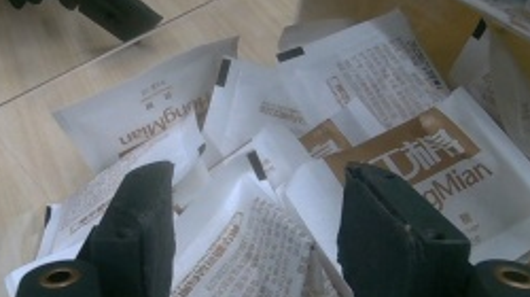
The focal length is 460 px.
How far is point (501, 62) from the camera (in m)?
0.139
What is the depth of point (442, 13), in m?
0.151
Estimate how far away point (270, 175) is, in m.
0.135
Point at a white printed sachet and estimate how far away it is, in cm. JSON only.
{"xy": [117, 117], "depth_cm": 15.9}
